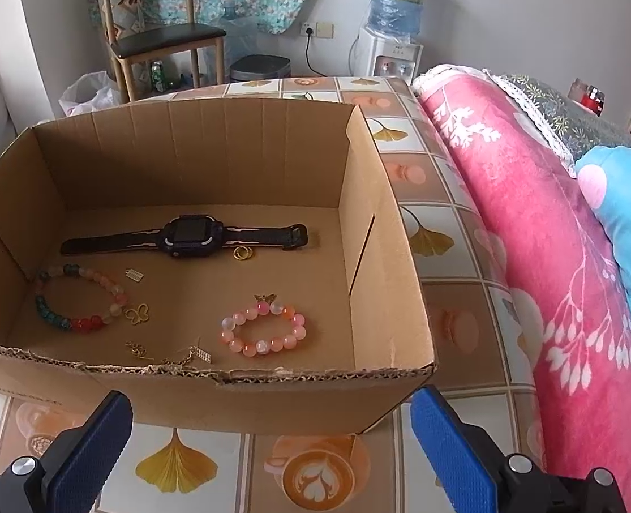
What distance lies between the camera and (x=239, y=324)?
0.802ft

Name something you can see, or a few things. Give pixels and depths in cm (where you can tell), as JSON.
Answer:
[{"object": "gold chain", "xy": [187, 360]}, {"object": "small pink bead bracelet", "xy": [264, 325]}, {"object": "black watch", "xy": [190, 232], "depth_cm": 28.1}, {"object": "gold ring", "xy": [243, 255]}, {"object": "open cardboard box", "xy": [181, 393], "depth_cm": 12.7}, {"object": "gold butterfly charm", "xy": [137, 314], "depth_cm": 23.9}]

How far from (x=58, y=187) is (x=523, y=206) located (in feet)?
1.71

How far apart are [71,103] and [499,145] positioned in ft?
5.34

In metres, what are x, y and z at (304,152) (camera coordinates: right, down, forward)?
(-0.008, -0.090, 0.292)

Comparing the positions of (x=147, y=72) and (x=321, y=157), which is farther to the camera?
(x=147, y=72)

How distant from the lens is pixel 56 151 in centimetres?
25.5

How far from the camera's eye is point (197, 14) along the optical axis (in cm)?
140.1

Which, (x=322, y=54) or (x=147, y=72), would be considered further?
(x=322, y=54)

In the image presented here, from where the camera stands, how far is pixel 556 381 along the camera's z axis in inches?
9.82

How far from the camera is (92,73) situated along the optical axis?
1255 mm

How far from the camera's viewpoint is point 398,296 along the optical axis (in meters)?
0.16

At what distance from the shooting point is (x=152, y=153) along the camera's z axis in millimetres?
278

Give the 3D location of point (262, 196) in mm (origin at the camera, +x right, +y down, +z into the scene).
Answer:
(-49, -58, 325)

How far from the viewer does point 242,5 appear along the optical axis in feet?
4.63

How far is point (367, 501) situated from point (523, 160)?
44.3cm

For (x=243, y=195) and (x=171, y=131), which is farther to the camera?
(x=243, y=195)

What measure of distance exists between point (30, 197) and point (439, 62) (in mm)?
2050
